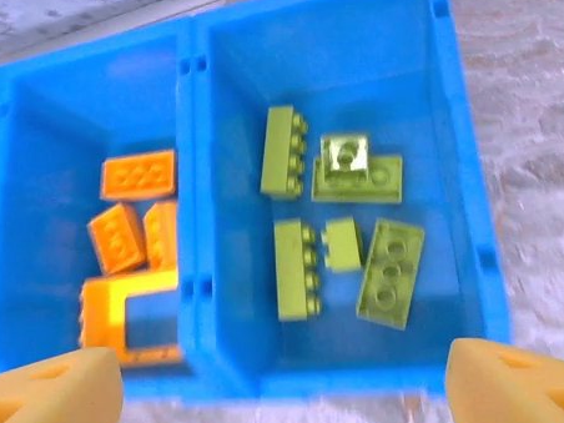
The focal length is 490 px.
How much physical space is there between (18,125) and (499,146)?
1.103 feet

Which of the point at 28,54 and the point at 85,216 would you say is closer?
the point at 85,216

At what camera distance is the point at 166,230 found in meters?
0.366

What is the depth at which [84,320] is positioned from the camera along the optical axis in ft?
1.213

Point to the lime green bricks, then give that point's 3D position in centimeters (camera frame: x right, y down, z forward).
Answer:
(391, 272), at (7.2, 4.0, 32.3)

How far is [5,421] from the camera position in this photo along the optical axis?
72 millimetres

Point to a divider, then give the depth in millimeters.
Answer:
[189, 195], 276 millimeters

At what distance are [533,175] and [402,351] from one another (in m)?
0.148

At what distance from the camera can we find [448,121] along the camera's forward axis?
264 mm

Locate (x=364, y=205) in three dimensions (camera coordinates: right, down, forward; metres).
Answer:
(0.060, -0.005, 0.355)

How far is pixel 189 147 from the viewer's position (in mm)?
283

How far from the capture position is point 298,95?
0.387 m

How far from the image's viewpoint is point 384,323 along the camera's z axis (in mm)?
316

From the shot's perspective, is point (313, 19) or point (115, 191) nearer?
point (313, 19)

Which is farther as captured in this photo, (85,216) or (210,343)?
(85,216)

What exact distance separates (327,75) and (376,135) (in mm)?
58

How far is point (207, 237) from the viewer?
267 mm

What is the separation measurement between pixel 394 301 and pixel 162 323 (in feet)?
0.586

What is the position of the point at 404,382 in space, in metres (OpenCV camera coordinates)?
(0.068, 0.095, 0.276)
